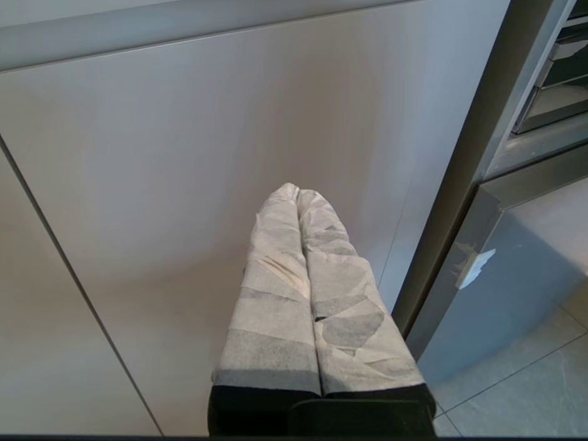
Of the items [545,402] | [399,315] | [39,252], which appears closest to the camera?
[39,252]

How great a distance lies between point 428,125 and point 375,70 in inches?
5.58

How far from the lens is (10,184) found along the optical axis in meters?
0.328

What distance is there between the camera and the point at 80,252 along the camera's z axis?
408 mm

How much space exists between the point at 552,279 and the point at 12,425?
1.123 metres

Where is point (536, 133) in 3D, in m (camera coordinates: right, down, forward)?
(0.377, -0.136, 0.678)

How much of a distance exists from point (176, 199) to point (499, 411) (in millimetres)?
1201

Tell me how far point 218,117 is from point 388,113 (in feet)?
0.704

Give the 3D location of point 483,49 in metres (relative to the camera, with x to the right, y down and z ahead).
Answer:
(0.223, -0.203, 0.510)

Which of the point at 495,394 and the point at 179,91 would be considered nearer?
the point at 179,91

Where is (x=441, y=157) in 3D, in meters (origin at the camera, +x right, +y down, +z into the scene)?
(0.212, -0.092, 0.618)

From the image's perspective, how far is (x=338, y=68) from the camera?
418 mm

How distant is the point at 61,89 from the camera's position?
30.2 cm

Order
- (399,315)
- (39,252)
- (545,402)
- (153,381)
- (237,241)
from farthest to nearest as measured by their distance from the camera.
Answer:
(545,402)
(399,315)
(153,381)
(237,241)
(39,252)

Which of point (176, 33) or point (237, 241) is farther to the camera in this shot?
point (237, 241)

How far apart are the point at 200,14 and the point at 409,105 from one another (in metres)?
0.282

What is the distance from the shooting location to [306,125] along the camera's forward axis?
1.467 feet

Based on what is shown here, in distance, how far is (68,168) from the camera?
34.4cm

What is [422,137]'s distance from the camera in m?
0.564

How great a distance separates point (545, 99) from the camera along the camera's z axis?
63.3 centimetres

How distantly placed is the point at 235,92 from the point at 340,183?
0.209m

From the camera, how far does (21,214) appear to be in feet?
1.150

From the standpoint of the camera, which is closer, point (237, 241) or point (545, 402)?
point (237, 241)
